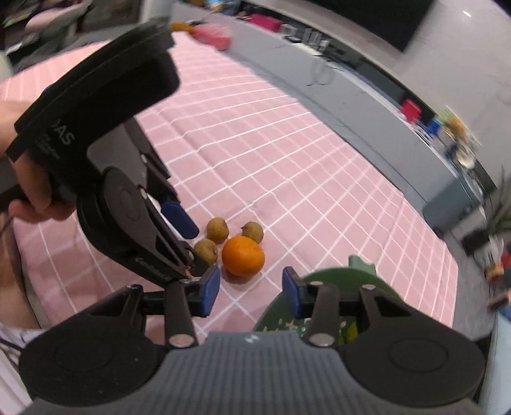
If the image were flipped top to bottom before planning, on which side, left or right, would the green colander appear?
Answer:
right
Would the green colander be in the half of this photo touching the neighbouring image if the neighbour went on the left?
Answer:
no
